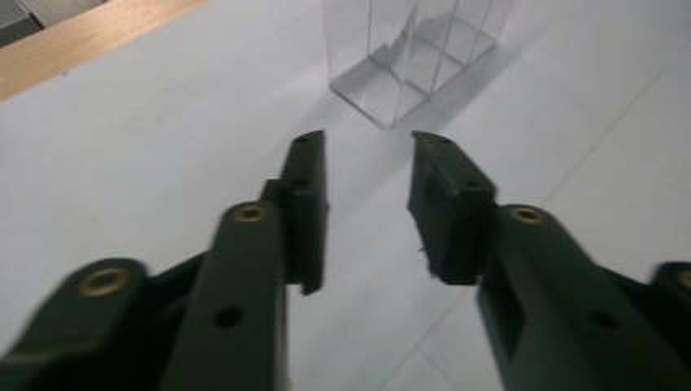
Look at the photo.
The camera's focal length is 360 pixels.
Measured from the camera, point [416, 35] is 18 cm away.
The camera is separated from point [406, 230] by 19 cm.
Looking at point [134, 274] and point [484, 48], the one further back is point [484, 48].
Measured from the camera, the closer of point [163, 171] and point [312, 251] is point [312, 251].
